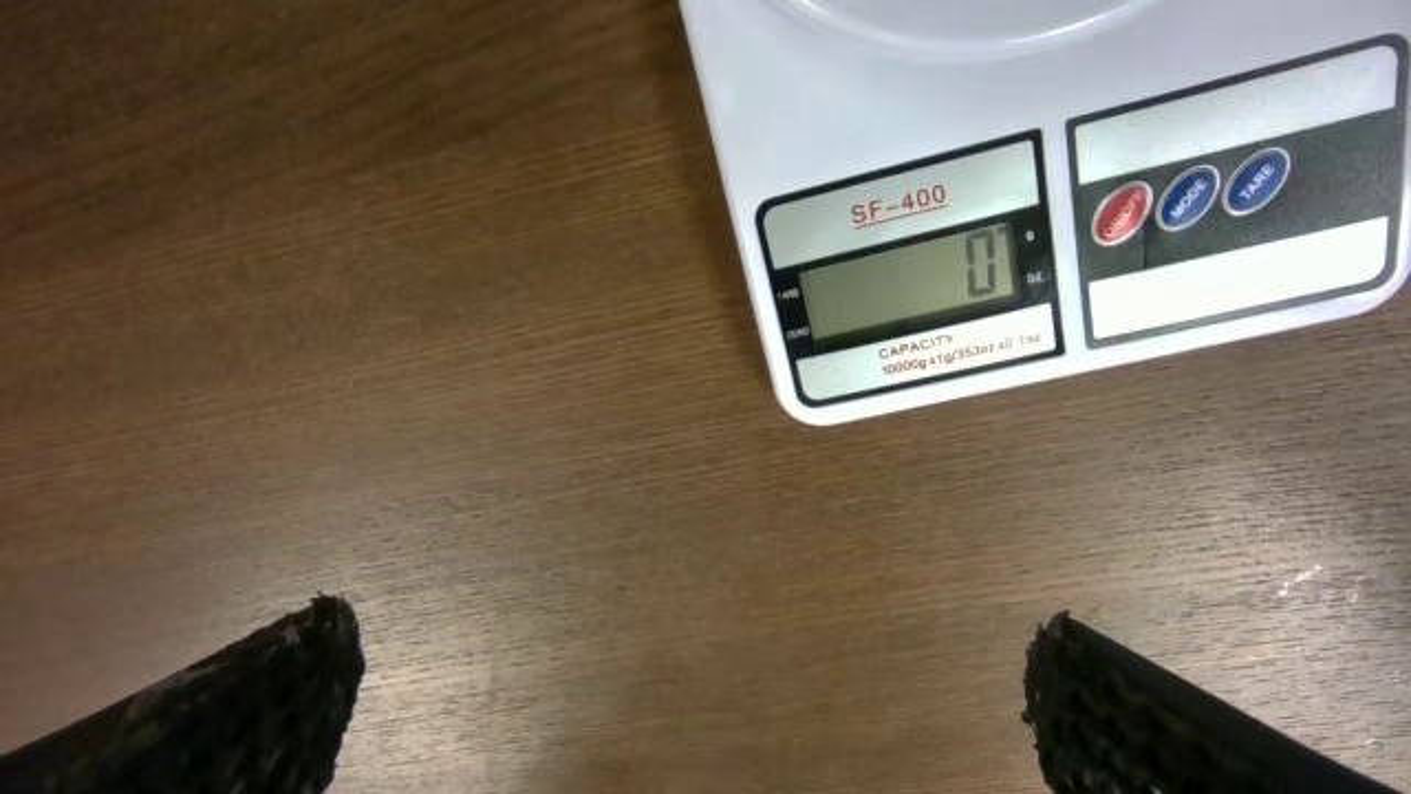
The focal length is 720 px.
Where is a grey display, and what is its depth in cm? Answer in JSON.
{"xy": [933, 276], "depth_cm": 17.8}
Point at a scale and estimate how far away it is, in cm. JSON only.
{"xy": [1061, 188], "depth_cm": 16.8}
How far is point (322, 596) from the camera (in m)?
0.247
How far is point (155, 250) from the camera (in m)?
0.224
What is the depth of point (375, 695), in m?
0.255
